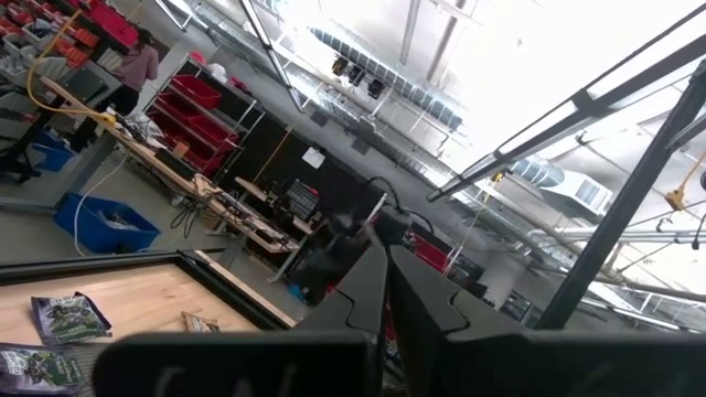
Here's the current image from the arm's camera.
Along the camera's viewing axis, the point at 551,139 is 2.34m out.
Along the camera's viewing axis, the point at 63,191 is 2.47m out.
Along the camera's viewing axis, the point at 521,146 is 2.76m out.
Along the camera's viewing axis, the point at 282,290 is 4.29m out.
